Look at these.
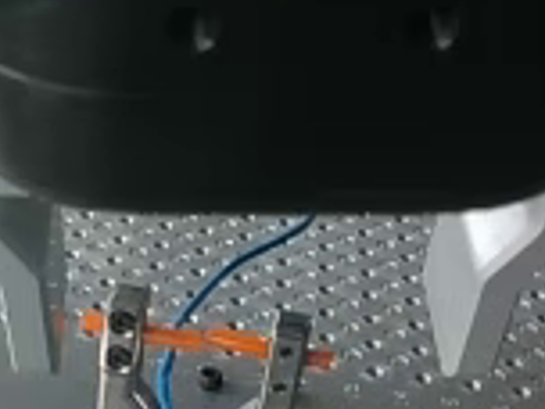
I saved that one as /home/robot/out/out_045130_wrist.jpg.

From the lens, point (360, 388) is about 17.4 in away.
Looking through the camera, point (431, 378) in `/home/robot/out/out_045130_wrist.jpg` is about 17.9 in away.
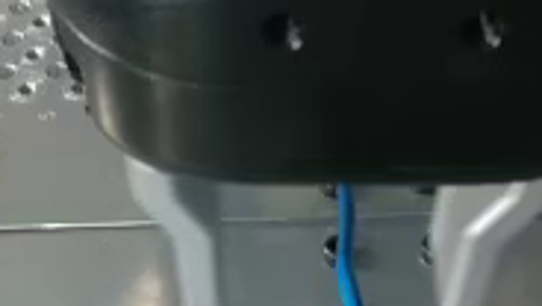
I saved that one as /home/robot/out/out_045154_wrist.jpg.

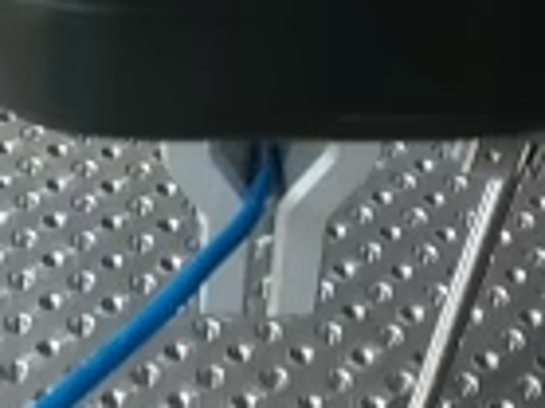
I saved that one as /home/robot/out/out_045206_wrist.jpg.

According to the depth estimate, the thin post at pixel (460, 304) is 12.6 in from the camera.
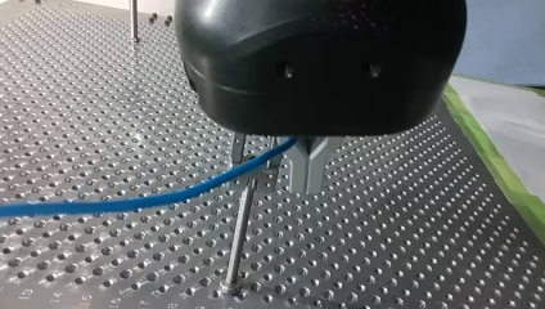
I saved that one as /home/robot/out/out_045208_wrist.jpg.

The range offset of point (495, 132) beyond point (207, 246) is 12.4 in.
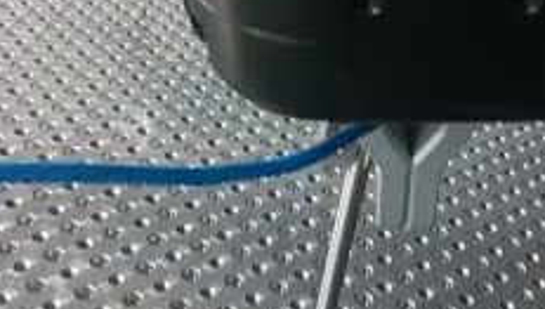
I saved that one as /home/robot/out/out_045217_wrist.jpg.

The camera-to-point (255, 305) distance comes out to 12.5 in.
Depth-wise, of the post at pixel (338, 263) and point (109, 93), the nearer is the post at pixel (338, 263).
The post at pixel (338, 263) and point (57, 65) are 11.2 in apart.
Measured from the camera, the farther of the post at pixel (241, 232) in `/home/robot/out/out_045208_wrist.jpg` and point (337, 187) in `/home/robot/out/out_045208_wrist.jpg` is point (337, 187) in `/home/robot/out/out_045208_wrist.jpg`.
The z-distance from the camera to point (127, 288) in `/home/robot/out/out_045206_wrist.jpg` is 15.3 in.
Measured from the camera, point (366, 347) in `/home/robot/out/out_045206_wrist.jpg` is 15.1 in away.
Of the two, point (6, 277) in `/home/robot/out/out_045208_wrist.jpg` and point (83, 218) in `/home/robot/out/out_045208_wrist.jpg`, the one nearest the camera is point (6, 277) in `/home/robot/out/out_045208_wrist.jpg`.
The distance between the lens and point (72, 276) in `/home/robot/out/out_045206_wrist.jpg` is 15.3 in.
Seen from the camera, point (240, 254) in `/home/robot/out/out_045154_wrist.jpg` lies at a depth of 11.1 in.
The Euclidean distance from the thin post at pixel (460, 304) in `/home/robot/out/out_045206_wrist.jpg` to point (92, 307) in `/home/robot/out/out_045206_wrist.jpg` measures 4.8 in.
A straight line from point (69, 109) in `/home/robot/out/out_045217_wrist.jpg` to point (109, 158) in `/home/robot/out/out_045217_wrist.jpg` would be 2.1 in long.
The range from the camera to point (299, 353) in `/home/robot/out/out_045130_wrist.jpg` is 6.7 in.
